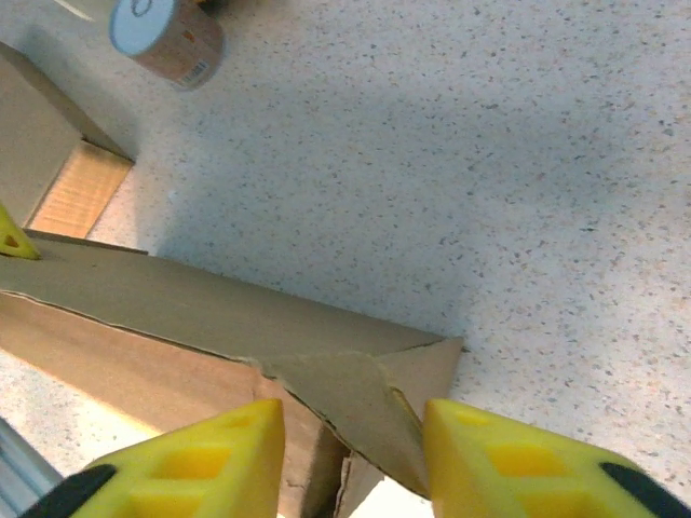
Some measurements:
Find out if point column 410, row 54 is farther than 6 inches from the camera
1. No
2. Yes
2
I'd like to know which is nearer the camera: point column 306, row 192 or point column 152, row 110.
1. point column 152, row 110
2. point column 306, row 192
2
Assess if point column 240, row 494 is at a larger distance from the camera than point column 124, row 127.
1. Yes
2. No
2
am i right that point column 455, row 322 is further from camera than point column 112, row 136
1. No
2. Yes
1
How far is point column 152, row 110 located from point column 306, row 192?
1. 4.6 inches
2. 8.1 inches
2
